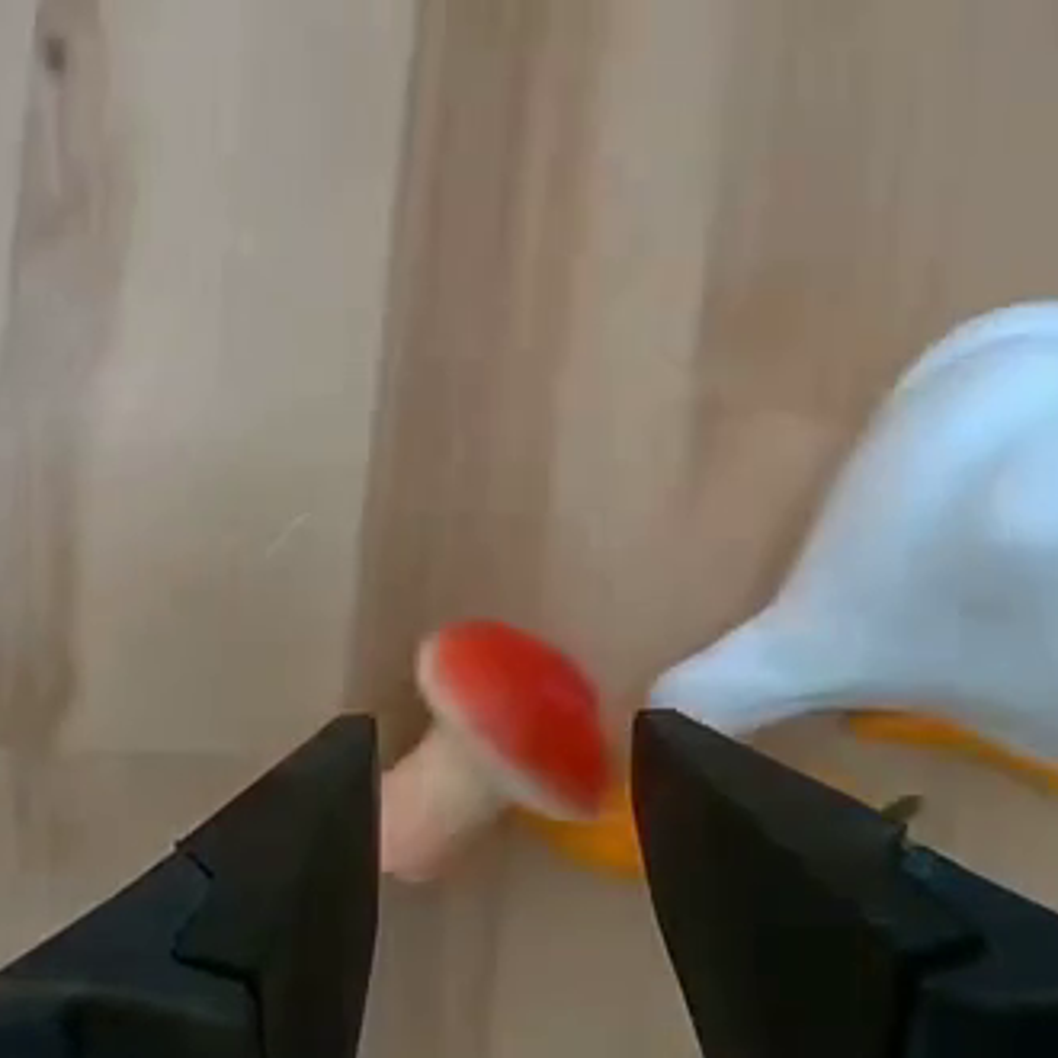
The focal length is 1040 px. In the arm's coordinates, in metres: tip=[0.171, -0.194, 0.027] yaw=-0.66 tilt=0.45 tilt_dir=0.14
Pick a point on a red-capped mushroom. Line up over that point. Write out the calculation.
Red-capped mushroom: at (498, 732)
Spot straight below the gripper: (450, 745)
Gap right in the picture ≈ 0.005 m
Gap up in the picture ≈ 0.002 m
Picture right, in the arm's axes = (cos(yaw), sin(yaw)) = (cos(-0.66), sin(-0.66)) = (0.790, -0.613)
Picture up, in the arm's axes = (-sin(yaw), cos(yaw)) = (0.613, 0.790)
Move = gap right × picture right + gap up × picture up = 0.005 × (0.790, -0.613) + 0.002 × (0.613, 0.790) = (0.005, -0.001) m
Goal = tip + move = (0.171, -0.194) + (0.005, -0.001) = (0.176, -0.195) m
Distance to move = √(0.005² + (-0.001)²) = 0.005 m
Lined up before the move (within 0.02 m)? 0.005 < 0.02, so yes
